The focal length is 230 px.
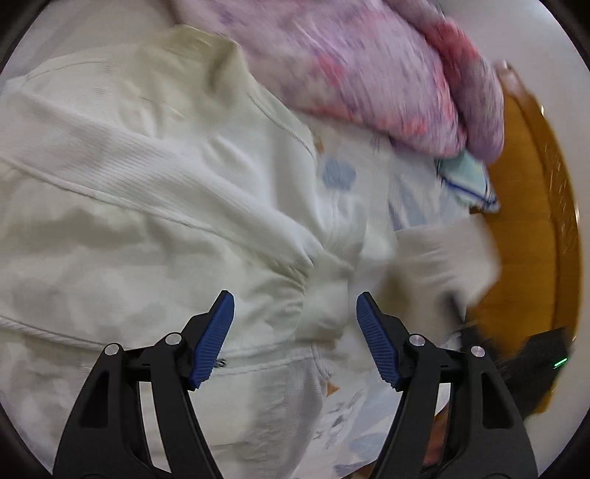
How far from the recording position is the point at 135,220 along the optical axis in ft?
0.52

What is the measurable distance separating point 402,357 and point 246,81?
0.29 meters

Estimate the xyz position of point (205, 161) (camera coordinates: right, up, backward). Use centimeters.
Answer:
(-9.0, 7.6, -20.2)

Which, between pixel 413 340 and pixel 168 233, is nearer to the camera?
pixel 413 340

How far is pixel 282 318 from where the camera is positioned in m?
0.23

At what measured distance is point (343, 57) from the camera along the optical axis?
0.781ft

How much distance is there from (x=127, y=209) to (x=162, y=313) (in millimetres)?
96

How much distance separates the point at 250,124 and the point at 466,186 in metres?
0.76

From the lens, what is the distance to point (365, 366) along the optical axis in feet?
1.02

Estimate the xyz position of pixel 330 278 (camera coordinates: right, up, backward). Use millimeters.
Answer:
(43, -51, -279)

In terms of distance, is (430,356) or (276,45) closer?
(430,356)

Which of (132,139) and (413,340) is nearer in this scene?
(413,340)

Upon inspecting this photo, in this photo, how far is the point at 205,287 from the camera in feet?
0.63

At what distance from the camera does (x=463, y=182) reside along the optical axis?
60.5cm

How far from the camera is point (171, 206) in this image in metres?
0.18

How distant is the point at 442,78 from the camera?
0.984 feet

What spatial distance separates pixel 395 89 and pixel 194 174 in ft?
1.05

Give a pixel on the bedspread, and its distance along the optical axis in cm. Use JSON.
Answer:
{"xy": [413, 199], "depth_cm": 45.4}

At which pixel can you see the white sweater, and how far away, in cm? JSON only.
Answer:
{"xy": [129, 206], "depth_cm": 15.6}
